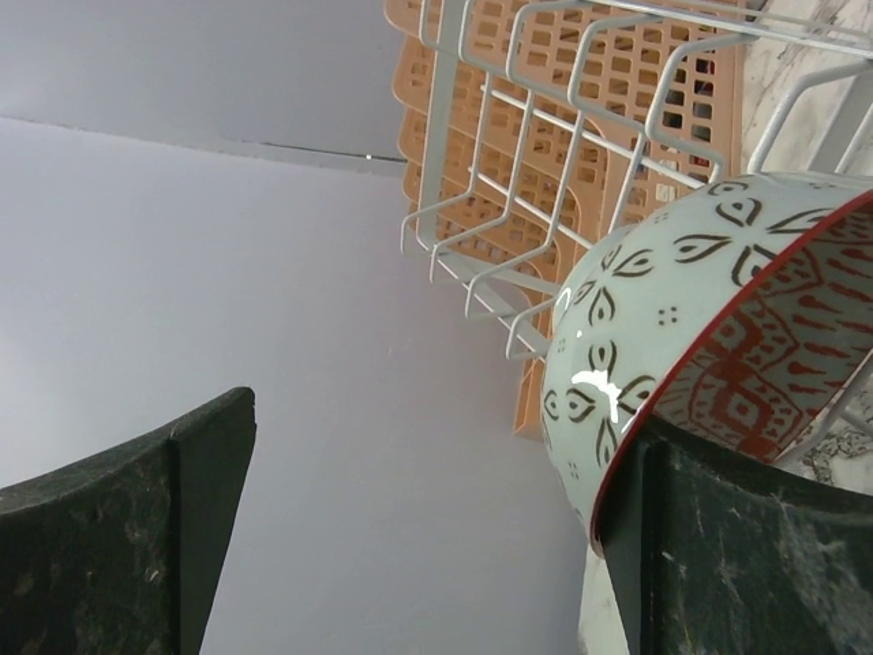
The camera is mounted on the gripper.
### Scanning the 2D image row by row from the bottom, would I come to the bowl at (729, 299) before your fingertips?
No.

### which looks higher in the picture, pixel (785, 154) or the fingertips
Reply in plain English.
Pixel (785, 154) is higher in the picture.

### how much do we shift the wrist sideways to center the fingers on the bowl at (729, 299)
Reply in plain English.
Compared with the fingertips, the bowl at (729, 299) sits off to the side by 60 mm to the right.

